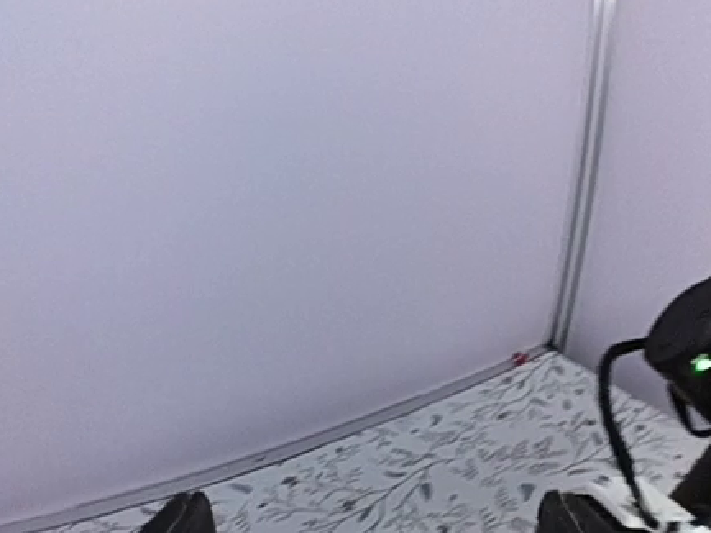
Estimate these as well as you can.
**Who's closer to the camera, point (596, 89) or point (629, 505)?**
Of point (596, 89) and point (629, 505), the one in front from the camera's view is point (629, 505).

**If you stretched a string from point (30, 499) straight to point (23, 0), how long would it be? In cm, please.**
As the crow flies, point (30, 499) to point (23, 0) is 50.5 cm.

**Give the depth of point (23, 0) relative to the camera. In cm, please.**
From where the picture was taken, point (23, 0) is about 36.7 cm away.

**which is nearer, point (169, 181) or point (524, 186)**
Weighing point (169, 181) against point (524, 186) for camera distance, the nearer is point (169, 181).

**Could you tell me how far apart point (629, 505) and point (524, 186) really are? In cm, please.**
The real-world distance between point (629, 505) and point (524, 186) is approximately 60.2 cm.

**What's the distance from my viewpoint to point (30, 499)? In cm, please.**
Judging by eye, point (30, 499) is 51.6 cm from the camera.

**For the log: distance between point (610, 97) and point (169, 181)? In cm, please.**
The 3D distance between point (610, 97) and point (169, 181) comes to 64.3 cm.

